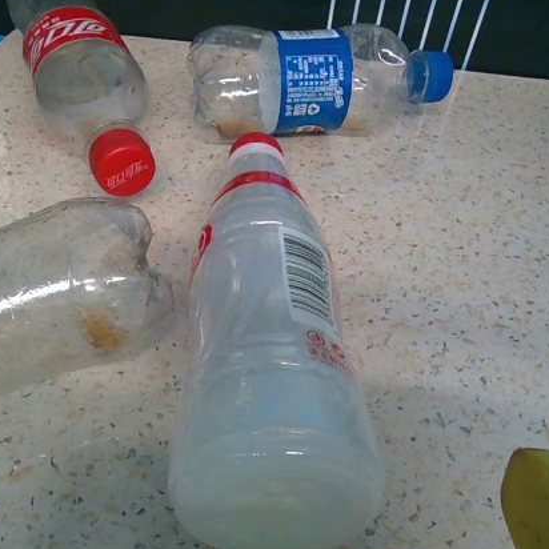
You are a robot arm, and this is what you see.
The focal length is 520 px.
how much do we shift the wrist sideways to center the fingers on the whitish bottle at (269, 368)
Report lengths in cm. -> 0.7 cm to the right
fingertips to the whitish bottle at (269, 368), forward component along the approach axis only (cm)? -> approximately 4.1 cm
